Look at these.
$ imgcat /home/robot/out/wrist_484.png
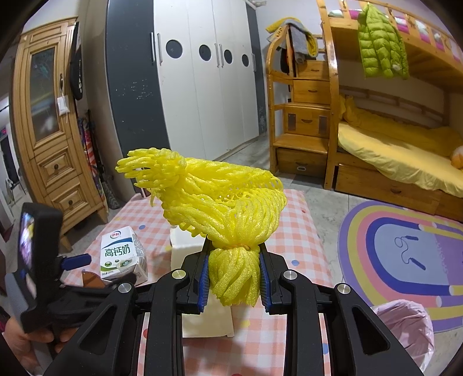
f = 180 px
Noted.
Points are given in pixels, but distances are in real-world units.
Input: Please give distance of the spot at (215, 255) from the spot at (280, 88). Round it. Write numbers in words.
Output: One hundred nine inches.
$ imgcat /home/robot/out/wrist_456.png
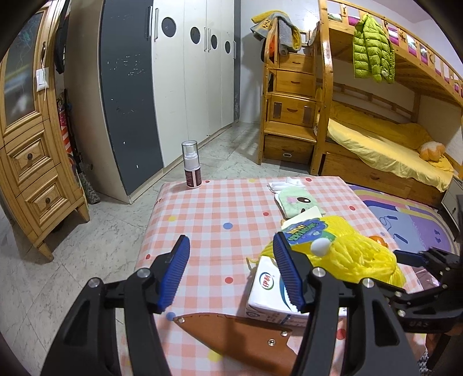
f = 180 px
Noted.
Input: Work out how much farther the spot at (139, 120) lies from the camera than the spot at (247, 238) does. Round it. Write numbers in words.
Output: Twenty-four inches.
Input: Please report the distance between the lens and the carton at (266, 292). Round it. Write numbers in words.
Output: Six inches.
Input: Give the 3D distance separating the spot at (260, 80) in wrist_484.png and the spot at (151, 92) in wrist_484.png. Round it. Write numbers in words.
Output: Sixty-nine inches.
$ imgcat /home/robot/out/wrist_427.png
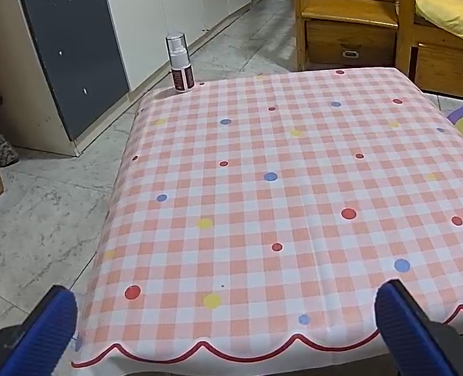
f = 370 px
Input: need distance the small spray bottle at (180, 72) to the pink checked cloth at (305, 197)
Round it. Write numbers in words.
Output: Thirteen inches.
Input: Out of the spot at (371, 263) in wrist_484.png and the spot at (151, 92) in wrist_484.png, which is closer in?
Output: The spot at (371, 263) in wrist_484.png.
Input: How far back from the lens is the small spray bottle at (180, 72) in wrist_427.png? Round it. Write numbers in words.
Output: Twenty-three inches.
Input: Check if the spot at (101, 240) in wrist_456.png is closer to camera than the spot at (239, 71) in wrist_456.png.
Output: Yes.
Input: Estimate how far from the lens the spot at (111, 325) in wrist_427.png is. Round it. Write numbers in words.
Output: Eleven inches.
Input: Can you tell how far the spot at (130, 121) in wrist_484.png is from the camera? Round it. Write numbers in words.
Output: Thirty-seven inches.
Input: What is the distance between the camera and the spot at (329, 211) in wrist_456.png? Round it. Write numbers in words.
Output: Twelve inches.
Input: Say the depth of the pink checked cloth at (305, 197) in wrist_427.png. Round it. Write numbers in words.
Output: Fifteen inches.
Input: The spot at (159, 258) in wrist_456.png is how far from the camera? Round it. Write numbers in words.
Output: Three inches.
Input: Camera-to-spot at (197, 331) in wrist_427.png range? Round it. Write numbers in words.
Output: Eleven inches.
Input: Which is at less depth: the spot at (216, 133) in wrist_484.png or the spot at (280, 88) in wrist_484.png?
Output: The spot at (216, 133) in wrist_484.png.
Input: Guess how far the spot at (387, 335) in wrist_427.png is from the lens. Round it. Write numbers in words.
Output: Four inches.
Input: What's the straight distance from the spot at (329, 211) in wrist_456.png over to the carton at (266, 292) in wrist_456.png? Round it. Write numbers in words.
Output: Nine inches.
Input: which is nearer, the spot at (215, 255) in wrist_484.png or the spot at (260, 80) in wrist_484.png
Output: The spot at (215, 255) in wrist_484.png.
